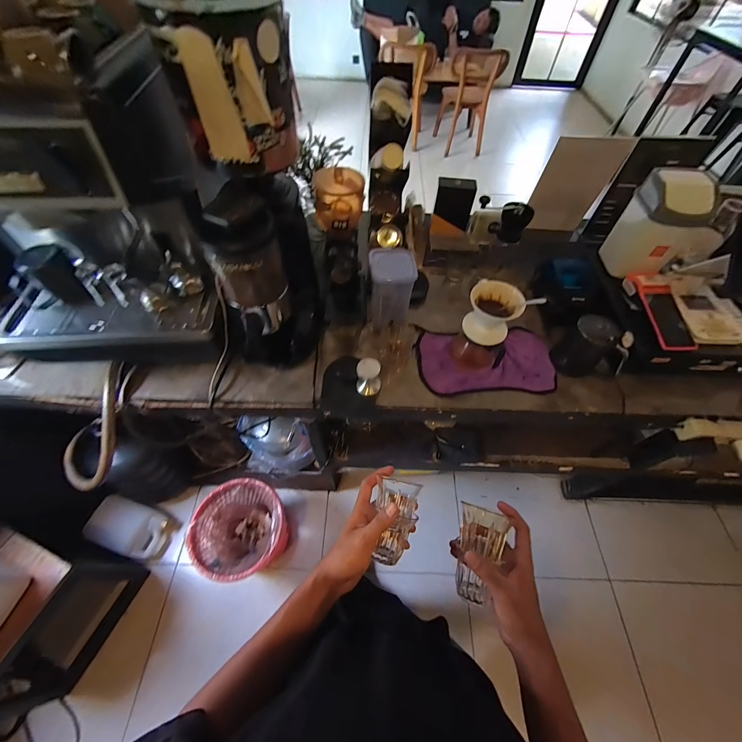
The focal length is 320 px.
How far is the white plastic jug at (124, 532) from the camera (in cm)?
138.4
